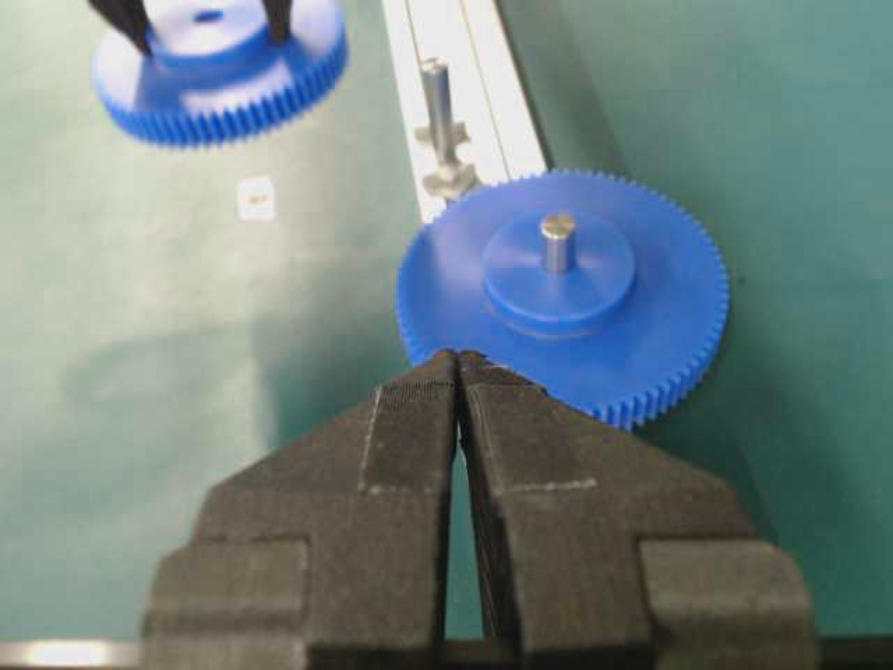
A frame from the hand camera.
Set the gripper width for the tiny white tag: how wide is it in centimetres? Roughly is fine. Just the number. 2
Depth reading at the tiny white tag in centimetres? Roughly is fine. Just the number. 46
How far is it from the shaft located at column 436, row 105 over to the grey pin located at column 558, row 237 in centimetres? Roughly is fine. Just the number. 11
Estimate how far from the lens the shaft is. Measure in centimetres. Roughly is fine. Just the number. 38
